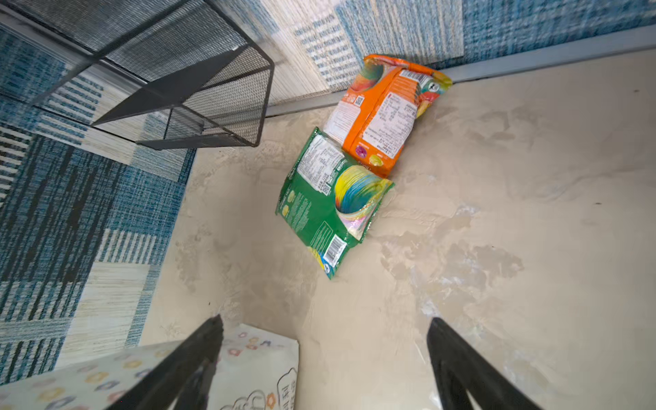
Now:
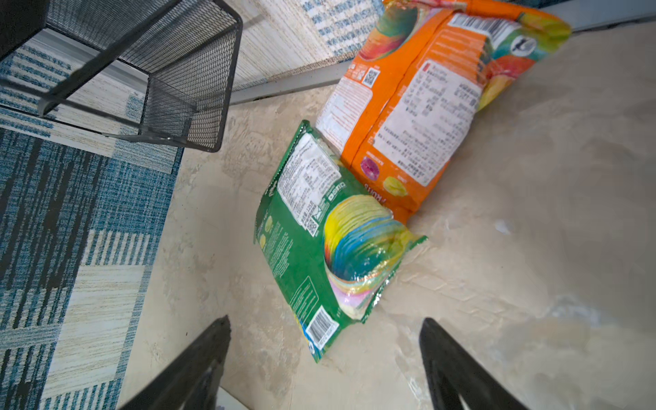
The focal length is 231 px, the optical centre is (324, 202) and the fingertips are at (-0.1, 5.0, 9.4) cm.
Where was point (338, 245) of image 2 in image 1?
[345, 194]
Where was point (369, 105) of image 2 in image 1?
[359, 116]
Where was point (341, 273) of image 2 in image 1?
[347, 210]
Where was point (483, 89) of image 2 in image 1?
[418, 107]
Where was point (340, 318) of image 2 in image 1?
[347, 239]
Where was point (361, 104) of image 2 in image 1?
[354, 116]
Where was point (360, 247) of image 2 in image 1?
[359, 191]
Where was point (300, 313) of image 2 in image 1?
[319, 246]
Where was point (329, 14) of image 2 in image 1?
[329, 63]
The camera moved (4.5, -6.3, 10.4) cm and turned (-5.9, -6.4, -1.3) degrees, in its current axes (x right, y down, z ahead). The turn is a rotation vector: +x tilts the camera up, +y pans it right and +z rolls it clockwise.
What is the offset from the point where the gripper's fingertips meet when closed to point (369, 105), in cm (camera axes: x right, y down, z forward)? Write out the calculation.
Match in image 1: (359, 116)
Lens distortion: small, but non-square pixels can throw off triangulation
Estimated depth ~ 17.0 cm
Right of the camera ~ 3.3 cm
Down from the camera ~ -6.7 cm
Offset = (right, down, depth) - fingertips = (3.3, -6.7, 17.0) - (-0.1, 5.0, 9.4) = (3.4, -11.7, 7.6) cm
If I closed now, would that point be between the fingertips? no
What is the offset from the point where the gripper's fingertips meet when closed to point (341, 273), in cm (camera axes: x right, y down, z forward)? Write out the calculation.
Match in image 1: (347, 210)
Lens distortion: small
With the camera's turn undone = (347, 210) rotated by (5.9, 6.4, 1.3) degrees = (374, 187)
Shift in y = 187 - 273 = -86 px
Pixels from centre = 187 - 202 = -15 px
Depth = (focal length * move down - pixels from centre * move ahead) / shift = (231 * (-6.3) - (-15) * 10.4) / (-86) = (-1455.3 - (-156)) / (-86) = -1299.3 / (-86) = 15.1 cm
Right of the camera ~ 1.1 cm
Down from the camera ~ 4.3 cm
Offset = (right, down, depth) - fingertips = (1.1, 4.3, 15.1) - (-0.1, 5.0, 9.4) = (1.2, -0.7, 5.7) cm
If I closed now, would that point be between the fingertips? no
